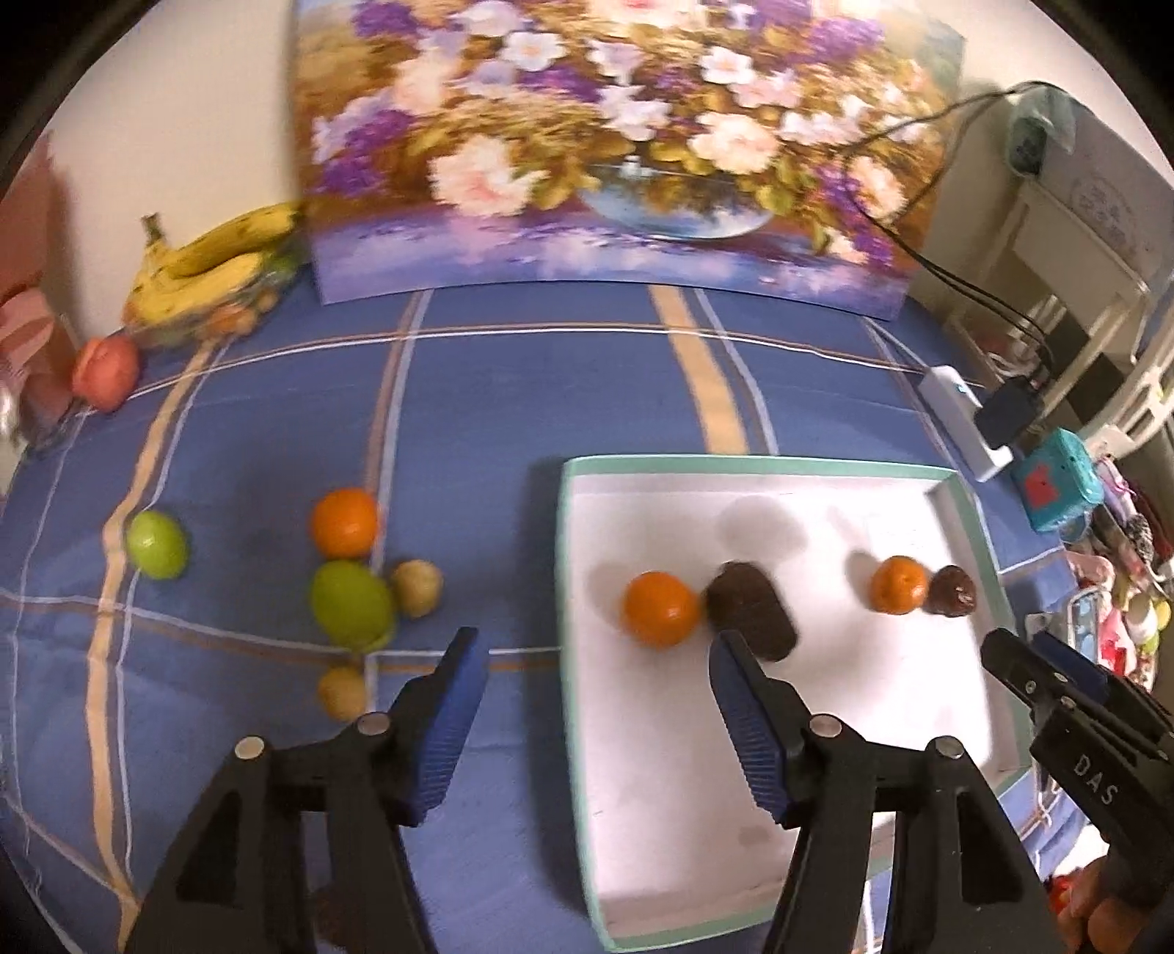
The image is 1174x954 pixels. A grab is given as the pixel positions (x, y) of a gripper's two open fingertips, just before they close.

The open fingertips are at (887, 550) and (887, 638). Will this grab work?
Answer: Yes

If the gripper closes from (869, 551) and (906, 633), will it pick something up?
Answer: Yes

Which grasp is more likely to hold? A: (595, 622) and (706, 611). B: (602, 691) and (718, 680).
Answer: A

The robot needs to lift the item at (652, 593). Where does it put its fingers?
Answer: [[607, 580], [699, 656]]

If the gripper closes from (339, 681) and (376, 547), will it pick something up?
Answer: Yes

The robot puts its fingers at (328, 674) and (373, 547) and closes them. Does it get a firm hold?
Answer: Yes

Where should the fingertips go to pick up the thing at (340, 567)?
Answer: [[310, 561], [418, 669]]

